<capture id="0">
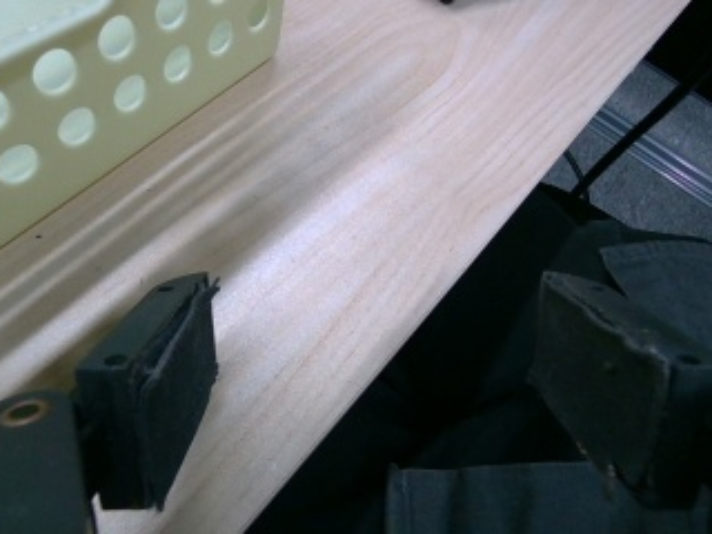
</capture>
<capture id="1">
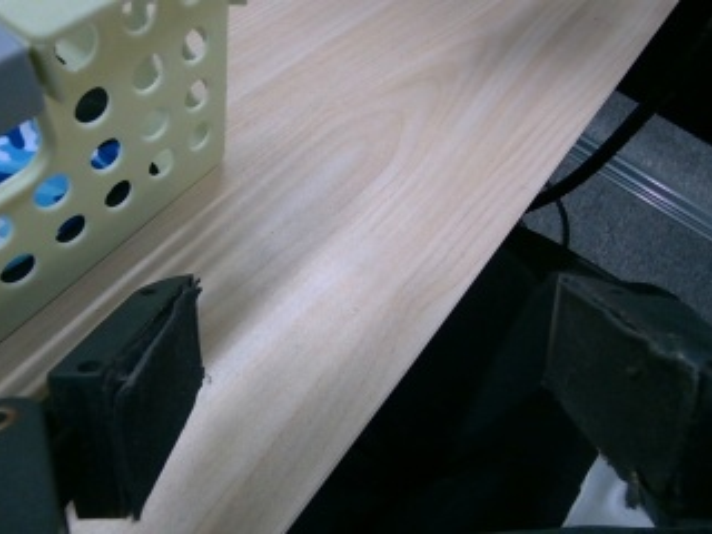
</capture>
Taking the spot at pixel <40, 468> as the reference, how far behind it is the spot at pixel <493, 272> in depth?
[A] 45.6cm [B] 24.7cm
[B] 24.7cm
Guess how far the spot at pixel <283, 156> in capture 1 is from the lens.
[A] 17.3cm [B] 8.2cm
[A] 17.3cm
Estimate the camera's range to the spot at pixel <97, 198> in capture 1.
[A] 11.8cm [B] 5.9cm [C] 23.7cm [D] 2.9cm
[A] 11.8cm
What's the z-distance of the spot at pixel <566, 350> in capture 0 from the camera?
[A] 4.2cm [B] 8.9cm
[B] 8.9cm
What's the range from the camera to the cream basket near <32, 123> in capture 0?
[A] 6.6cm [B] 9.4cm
[B] 9.4cm
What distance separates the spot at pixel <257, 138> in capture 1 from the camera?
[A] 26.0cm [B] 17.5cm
[B] 17.5cm
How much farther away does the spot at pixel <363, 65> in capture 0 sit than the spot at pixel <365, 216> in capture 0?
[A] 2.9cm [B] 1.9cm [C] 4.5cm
[A] 2.9cm
